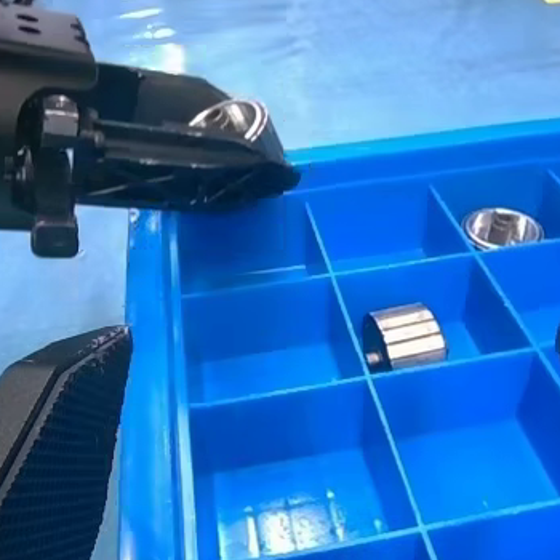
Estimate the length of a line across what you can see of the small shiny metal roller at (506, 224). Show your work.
Physical size ≈ 3.0 cm
Edge pixels: (465, 232), (535, 220)
Size in the image = sqrt((535 - 465)^2 + (232 - 220)^2) = 71 px
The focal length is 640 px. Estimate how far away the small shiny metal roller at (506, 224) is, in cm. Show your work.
Distance from the camera = focal length * physical size / size in the image = 640 * 3.0 / 71 = 27.0 cm
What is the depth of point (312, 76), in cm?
49.8
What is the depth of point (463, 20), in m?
0.58
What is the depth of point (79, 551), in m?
0.08
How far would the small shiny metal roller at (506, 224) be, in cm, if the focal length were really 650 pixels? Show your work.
Distance from the camera = focal length * physical size / size in the image = 650 * 3.0 / 71 = 27.5 cm
